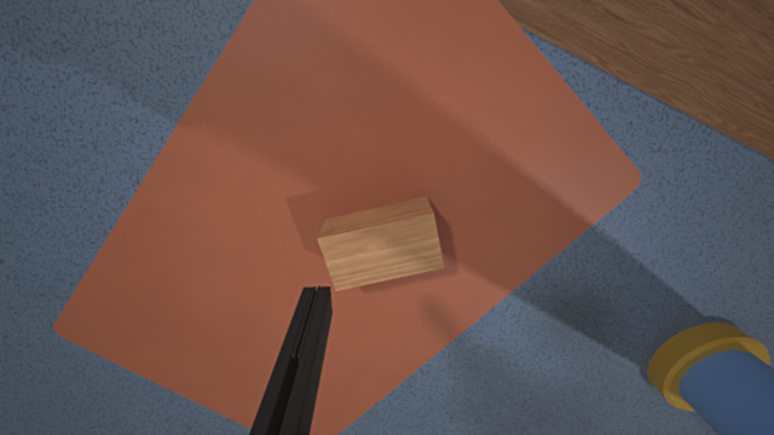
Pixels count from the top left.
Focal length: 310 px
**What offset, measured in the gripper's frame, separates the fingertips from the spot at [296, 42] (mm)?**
Should be 22 mm to the left, 105 mm up and 107 mm forward.

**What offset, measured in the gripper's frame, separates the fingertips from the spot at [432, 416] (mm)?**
Should be 77 mm to the right, 224 mm down and 112 mm forward.

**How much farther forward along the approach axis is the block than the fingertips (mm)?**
I'd say 77 mm.

